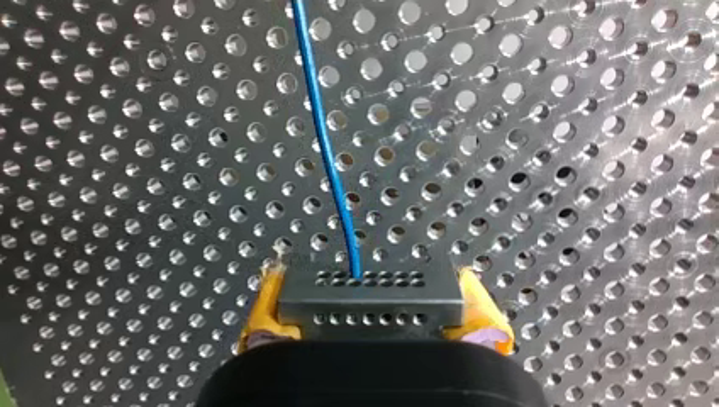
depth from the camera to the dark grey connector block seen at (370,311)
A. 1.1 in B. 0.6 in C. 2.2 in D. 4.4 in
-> D
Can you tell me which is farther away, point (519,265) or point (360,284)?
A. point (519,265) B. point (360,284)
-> A
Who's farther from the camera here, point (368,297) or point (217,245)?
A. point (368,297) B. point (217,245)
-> B
